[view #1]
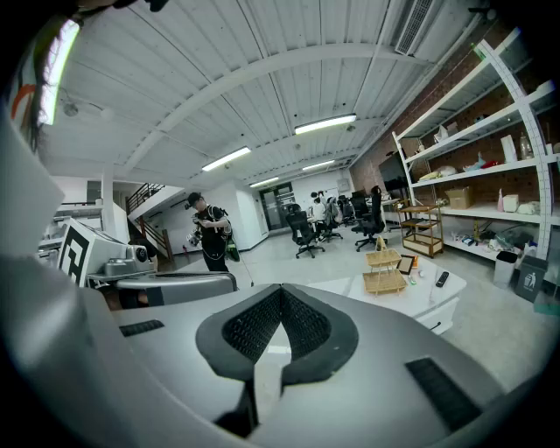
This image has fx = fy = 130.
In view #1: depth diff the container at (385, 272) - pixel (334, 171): -4.4 metres
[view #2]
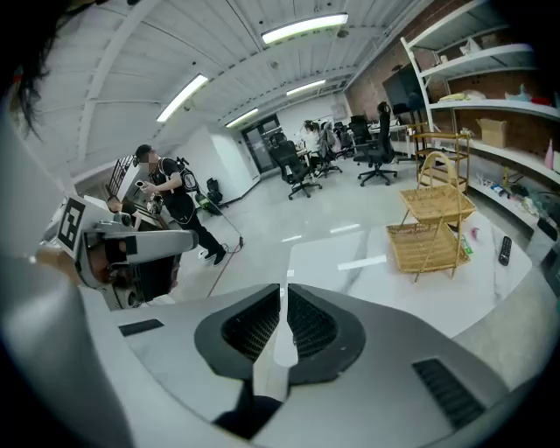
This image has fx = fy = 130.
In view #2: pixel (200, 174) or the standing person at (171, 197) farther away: Pixel (200, 174)
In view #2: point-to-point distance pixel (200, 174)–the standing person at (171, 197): 3.5 metres
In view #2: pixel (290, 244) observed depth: 1.4 metres
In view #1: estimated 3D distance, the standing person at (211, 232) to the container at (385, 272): 1.9 metres
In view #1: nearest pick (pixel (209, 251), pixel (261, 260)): Pixel (209, 251)
